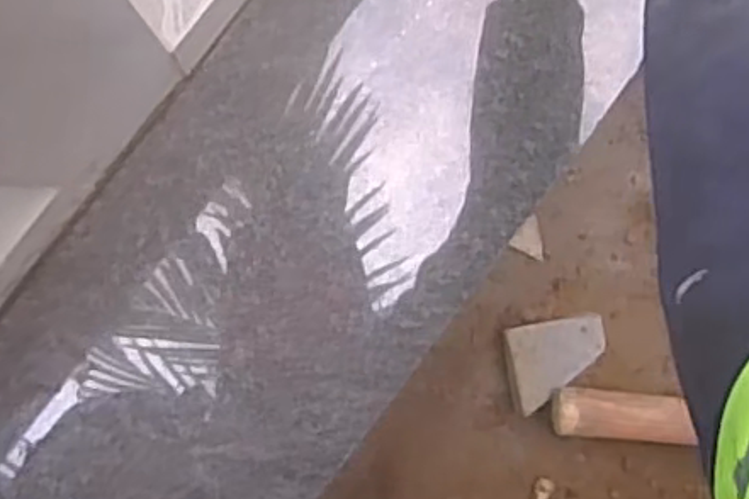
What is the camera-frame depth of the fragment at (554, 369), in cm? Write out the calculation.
Opposite edges: (505, 364), (606, 346)
True span across the line of sight ≈ 7.0 cm
Span in the image = √((606 − 505)² + (364 − 346)²) = 103 px
Focal length ≈ 940 px
Distance = focal length × true span ÷ span in the image = 940 × 7.0 ÷ 103 = 63.9 cm
